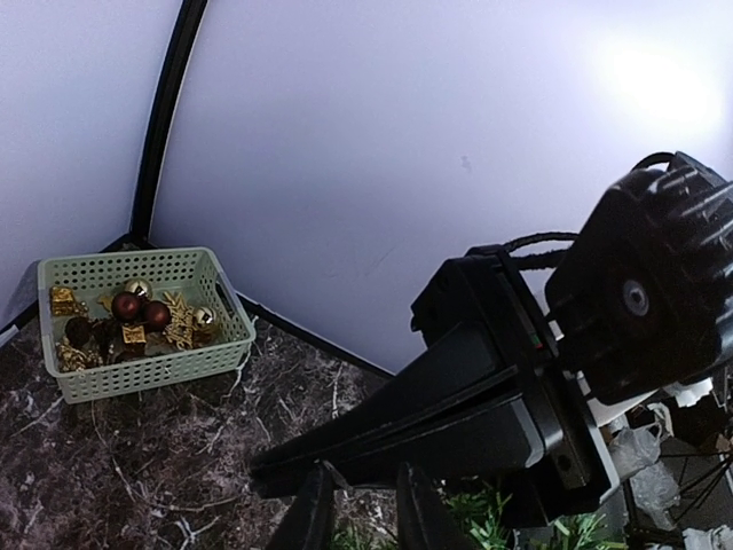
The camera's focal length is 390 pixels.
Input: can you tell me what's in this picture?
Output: a black robot gripper reaches over a dark marbled surface with some green foliage at the bottom edge, and a pale plastic basket of christmas ornaments sits in the corner against white walls.
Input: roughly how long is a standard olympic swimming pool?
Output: 50 metres
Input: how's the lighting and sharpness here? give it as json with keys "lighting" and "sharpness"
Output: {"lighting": "uneven, with a bright glare on the wall at the upper right and a darker surface below", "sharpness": "a bit soft and grainy, but objects are recognisable"}
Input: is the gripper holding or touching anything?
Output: nothing that i can see
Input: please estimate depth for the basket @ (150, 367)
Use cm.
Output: approx. 44.6 cm
